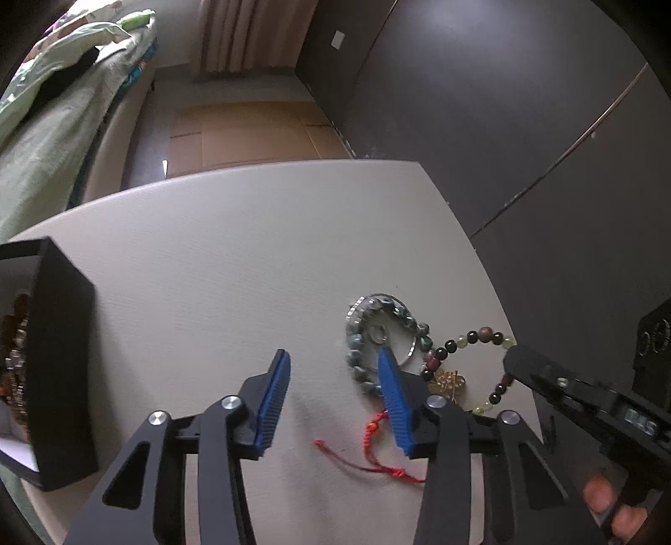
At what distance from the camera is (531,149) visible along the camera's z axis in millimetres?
356

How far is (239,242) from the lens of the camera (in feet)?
0.504

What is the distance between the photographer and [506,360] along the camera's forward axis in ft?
0.395

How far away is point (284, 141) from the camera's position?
85.2 cm

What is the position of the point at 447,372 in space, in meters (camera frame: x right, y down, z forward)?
(0.077, 0.059, 0.158)

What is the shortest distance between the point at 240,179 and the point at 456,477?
0.207 metres

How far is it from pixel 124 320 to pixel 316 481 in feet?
0.464

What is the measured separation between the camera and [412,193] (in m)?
0.224

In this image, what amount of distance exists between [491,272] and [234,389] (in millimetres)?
608

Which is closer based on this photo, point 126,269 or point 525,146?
point 126,269

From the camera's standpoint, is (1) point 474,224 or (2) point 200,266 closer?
(2) point 200,266

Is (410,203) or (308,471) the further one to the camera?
(410,203)

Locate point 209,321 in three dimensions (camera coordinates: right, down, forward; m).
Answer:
(-0.070, 0.019, 0.130)

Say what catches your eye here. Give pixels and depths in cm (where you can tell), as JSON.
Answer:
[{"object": "white table", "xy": [252, 252], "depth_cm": 15.4}, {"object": "dark-and-green bead bracelet", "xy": [470, 340]}, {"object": "grey-green bead bracelet", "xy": [361, 328]}, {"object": "black jewelry box", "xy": [63, 356]}]

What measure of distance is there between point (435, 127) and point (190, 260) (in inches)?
27.24

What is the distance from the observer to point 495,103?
0.381 meters

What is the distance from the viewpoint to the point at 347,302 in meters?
0.161

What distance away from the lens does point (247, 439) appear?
6.3 cm
